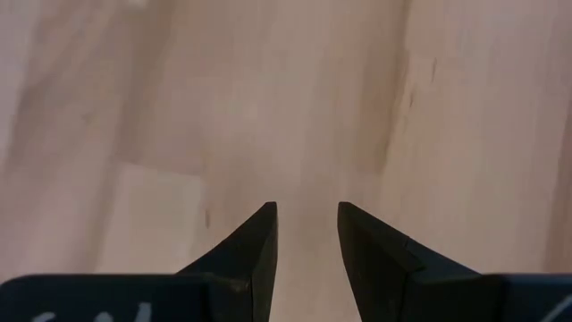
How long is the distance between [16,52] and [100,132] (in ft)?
0.171

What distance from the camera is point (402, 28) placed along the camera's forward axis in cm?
16.2

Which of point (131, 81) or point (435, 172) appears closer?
point (131, 81)

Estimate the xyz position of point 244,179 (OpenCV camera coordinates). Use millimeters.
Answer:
(-21, 8, 147)

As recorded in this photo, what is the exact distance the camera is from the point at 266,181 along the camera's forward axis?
14.9cm

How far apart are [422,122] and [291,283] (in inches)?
4.43

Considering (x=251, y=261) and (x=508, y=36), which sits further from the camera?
(x=508, y=36)

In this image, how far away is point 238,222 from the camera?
146mm

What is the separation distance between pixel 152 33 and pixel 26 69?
0.059 m

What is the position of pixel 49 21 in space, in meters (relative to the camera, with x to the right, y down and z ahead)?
(-0.112, -0.067, 0.137)

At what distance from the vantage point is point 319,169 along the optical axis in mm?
153

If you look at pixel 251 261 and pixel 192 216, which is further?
pixel 192 216

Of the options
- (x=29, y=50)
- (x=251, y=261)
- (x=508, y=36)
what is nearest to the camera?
(x=251, y=261)

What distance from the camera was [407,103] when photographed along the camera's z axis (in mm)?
161

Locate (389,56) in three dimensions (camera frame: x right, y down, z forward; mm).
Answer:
(57, -58, 160)

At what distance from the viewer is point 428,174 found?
16.1cm

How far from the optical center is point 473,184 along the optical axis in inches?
6.50

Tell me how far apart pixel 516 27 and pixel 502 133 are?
0.212 ft

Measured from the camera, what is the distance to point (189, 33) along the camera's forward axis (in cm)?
14.6

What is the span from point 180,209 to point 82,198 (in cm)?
4.6

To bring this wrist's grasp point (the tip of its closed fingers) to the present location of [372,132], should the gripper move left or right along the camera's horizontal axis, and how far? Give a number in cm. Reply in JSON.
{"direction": "right", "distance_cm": 3.6}

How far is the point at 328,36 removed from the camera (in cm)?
15.6

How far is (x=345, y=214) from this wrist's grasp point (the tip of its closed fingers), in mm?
16

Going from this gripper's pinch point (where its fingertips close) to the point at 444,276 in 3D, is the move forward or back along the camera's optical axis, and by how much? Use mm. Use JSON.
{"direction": "back", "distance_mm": 53}

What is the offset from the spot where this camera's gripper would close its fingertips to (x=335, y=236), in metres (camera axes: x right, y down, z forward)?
(0.015, 0.020, 0.044)

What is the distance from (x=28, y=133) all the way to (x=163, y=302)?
0.147 m

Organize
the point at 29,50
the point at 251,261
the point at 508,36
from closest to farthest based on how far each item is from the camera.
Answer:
the point at 251,261 → the point at 29,50 → the point at 508,36
